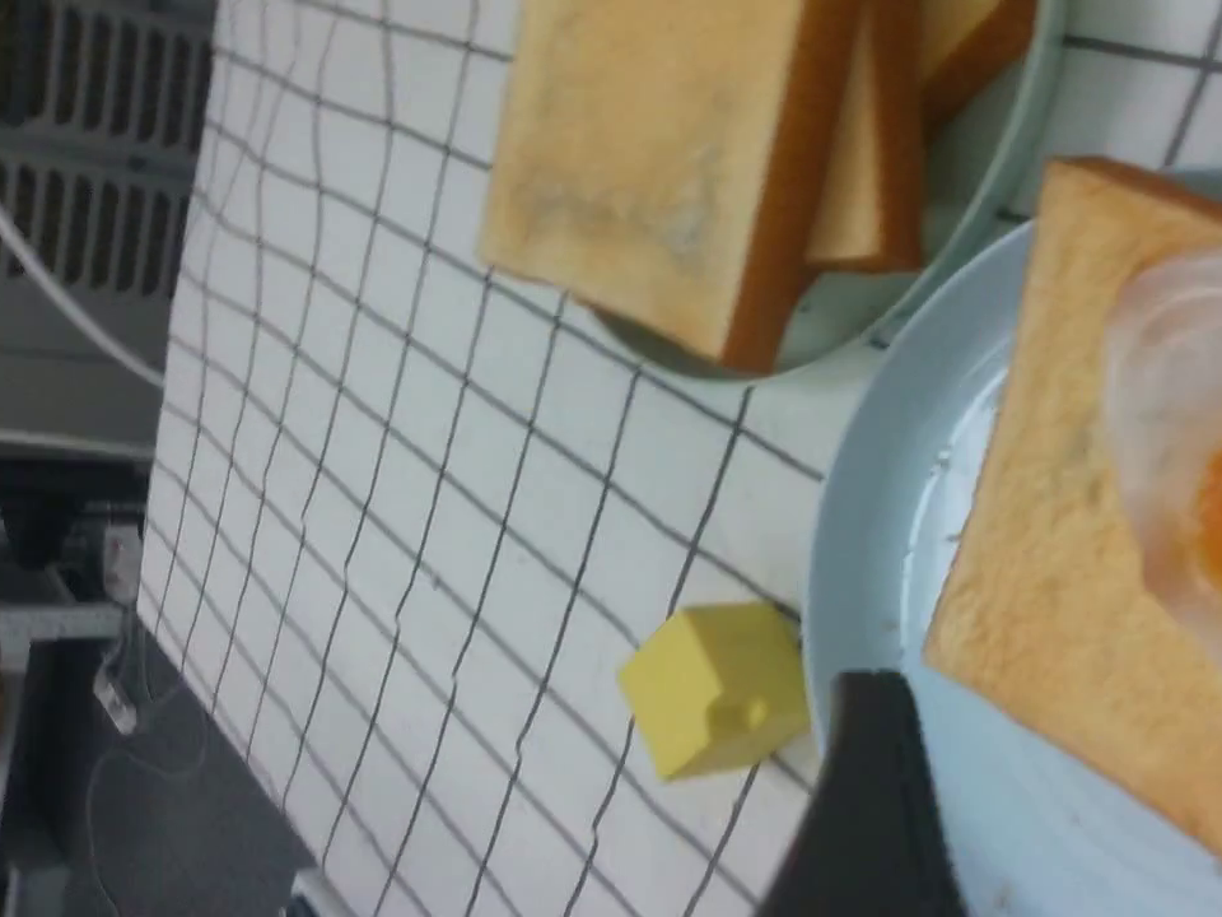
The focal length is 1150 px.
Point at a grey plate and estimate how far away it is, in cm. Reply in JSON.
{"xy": [1068, 851], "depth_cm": 25.4}
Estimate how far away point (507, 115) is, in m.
0.328
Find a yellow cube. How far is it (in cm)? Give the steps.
Location: (712, 683)
Edge pixels: (698, 606), (727, 768)
Size in the image = sqrt((727 - 698)^2 + (768 - 606)^2) = 165 px
Actual size ≈ 4.5 cm
Distance from the camera = focal length * actual size / size in the image = 1150 * 4.5 / 165 = 31.4 cm
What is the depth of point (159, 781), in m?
2.504
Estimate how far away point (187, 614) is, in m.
0.642
